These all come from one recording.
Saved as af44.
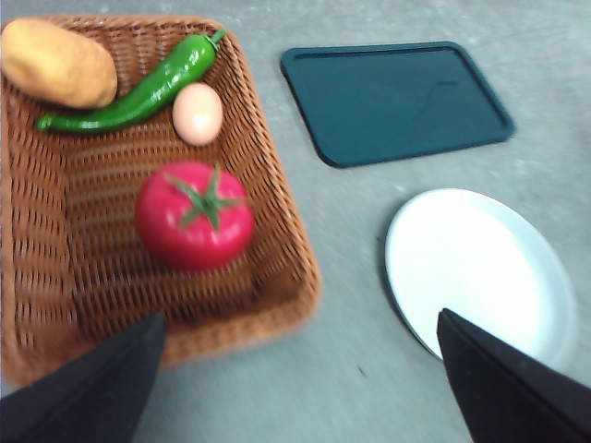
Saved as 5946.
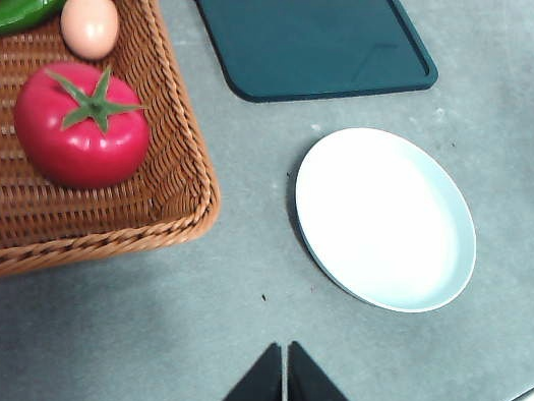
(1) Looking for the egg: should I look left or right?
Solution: left
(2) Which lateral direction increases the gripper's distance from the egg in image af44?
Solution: right
